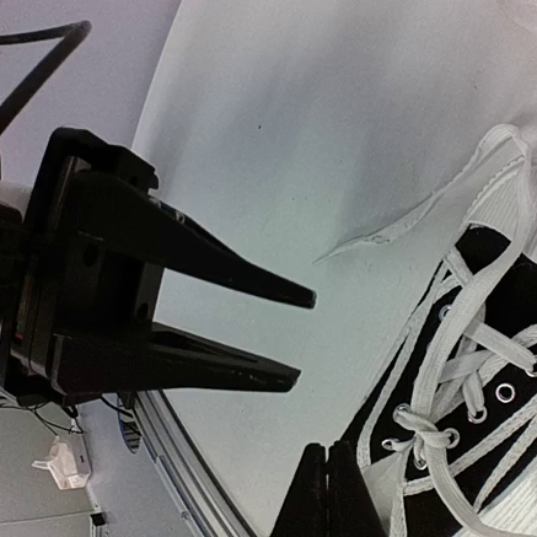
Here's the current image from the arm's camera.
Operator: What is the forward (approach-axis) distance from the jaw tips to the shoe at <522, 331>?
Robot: 2.3 in
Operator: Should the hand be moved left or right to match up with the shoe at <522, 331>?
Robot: Right
